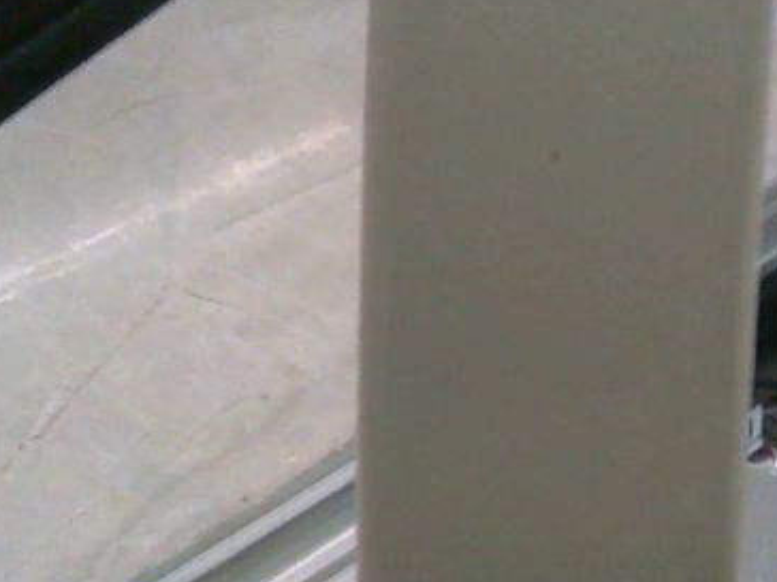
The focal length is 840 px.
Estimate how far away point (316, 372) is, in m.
0.263
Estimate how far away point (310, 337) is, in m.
0.255
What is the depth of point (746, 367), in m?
0.051
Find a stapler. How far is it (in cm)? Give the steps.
Pixel: (553, 246)
Edges: (362, 324), (752, 335)
Size in the image = √((752 − 362)² + (335 − 324)²) = 390 px
Actual size ≈ 2.4 cm
Distance from the camera = focal length × actual size / size in the image = 840 × 2.4 / 390 = 5.2 cm
